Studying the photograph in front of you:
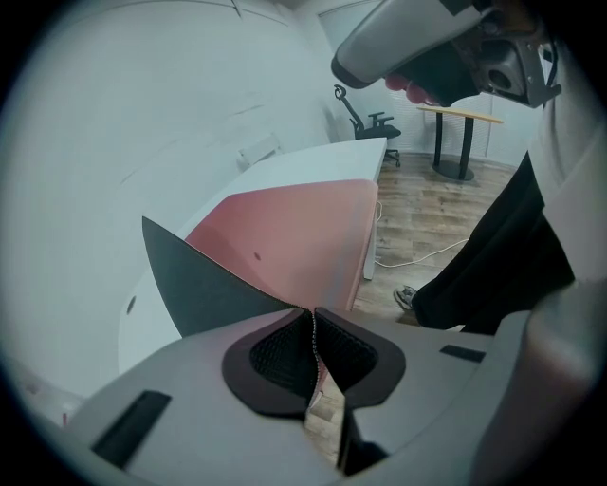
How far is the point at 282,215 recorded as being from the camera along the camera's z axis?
22.5cm

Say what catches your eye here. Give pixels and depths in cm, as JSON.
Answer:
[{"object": "mat", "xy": [294, 237], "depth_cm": 18.2}]

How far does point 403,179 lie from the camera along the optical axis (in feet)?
4.648

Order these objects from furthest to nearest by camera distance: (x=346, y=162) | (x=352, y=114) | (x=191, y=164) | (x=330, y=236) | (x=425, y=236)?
(x=352, y=114), (x=425, y=236), (x=191, y=164), (x=346, y=162), (x=330, y=236)

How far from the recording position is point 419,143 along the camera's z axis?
1.677 metres

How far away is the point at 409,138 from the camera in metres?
1.701

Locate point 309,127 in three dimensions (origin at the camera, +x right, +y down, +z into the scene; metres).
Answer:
(0.032, -1.167, 1.251)

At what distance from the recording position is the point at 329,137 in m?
1.630

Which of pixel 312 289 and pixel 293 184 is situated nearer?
pixel 312 289

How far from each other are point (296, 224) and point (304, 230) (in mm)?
20

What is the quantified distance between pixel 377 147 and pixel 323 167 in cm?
15.7

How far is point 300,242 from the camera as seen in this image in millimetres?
174

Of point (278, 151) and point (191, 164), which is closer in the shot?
point (191, 164)

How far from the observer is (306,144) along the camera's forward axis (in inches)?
48.94

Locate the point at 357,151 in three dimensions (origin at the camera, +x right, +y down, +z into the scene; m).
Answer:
(0.133, -0.235, 0.330)

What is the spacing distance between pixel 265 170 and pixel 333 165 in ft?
0.963

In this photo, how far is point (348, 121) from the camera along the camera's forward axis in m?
1.734

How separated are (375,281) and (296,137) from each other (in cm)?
130.7
